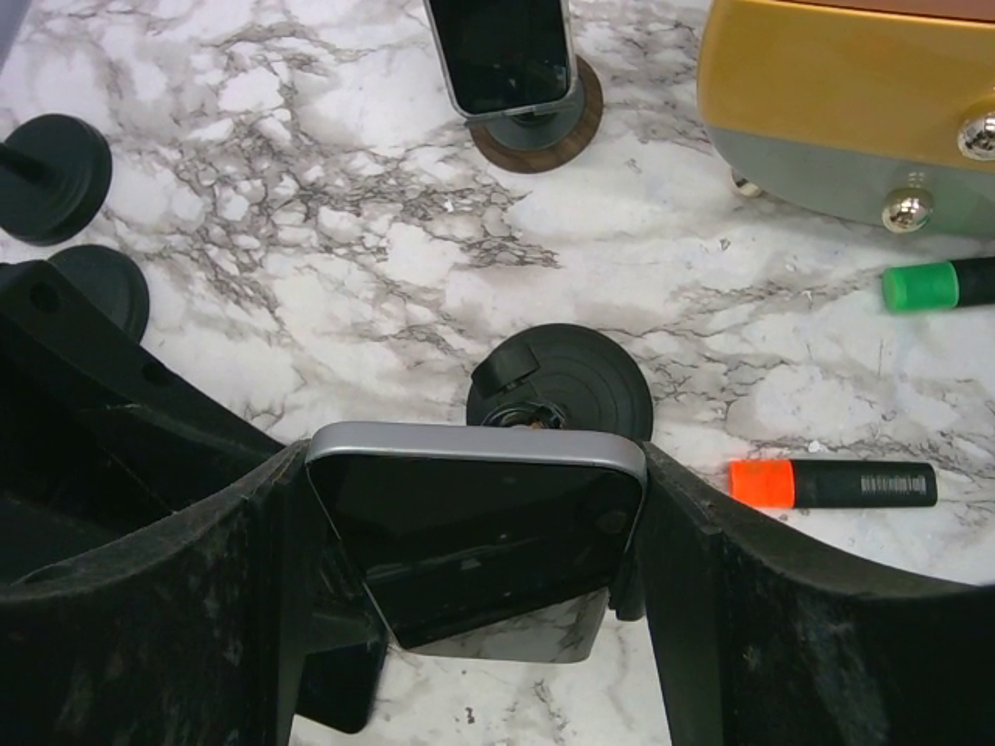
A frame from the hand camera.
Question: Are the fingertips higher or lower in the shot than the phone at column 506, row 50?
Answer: Lower

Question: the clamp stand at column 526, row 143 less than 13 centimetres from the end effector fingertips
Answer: Nope

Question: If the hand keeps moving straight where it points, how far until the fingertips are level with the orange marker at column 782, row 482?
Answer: 9.0 centimetres

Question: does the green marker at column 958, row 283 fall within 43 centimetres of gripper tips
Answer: Yep

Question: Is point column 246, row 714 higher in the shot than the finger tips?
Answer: Nope

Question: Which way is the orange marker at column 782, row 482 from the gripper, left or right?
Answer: Right

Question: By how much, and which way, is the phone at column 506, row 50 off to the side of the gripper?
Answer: 0.9 centimetres to the right

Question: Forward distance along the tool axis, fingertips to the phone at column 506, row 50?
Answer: 27.4 centimetres

